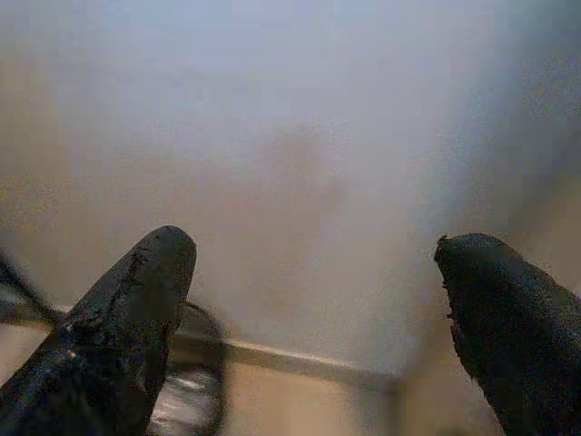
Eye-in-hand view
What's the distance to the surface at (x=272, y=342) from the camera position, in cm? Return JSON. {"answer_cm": 81.4}
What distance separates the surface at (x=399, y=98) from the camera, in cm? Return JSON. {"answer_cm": 35.1}
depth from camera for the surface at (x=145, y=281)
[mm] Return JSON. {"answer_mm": 74}
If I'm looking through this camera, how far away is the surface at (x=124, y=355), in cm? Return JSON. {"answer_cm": 6.4}
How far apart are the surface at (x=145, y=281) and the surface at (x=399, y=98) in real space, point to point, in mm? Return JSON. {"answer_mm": 331}
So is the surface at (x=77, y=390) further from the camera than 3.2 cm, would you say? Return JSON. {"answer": true}
